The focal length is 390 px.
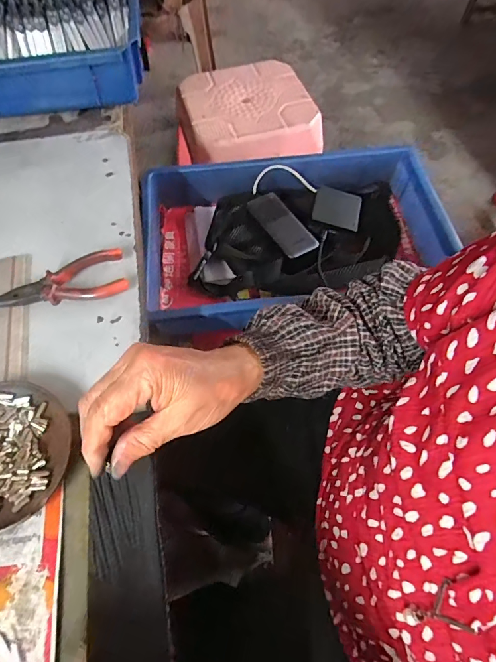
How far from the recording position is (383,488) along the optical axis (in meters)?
0.304

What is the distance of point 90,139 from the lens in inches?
20.61

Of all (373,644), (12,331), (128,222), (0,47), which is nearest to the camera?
(373,644)

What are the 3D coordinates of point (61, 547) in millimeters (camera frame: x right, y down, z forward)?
(-138, 160, 269)

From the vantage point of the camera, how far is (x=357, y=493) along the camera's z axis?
0.349 meters

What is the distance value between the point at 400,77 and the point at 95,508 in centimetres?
206.9

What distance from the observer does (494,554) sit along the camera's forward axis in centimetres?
22.3

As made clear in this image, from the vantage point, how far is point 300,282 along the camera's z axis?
580 millimetres

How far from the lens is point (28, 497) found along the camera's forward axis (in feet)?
0.898

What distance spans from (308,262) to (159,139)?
5.471 ft

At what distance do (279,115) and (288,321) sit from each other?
73.2 cm

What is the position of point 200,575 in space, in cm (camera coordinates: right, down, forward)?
(-10.4, 53.0, 81.2)

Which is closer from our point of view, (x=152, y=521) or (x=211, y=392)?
(x=211, y=392)

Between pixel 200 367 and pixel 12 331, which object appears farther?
pixel 12 331

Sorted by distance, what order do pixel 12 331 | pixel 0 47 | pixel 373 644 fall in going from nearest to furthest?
pixel 373 644 < pixel 12 331 < pixel 0 47

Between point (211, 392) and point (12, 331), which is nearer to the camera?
point (211, 392)

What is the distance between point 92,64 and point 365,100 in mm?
1598

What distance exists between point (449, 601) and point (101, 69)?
662 millimetres

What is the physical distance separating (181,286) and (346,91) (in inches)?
63.53

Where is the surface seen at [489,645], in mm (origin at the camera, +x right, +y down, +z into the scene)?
(133, 175, 221)

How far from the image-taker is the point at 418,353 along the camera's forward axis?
359 mm

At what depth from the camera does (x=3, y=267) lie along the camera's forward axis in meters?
0.408

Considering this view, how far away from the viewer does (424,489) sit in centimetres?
26.3
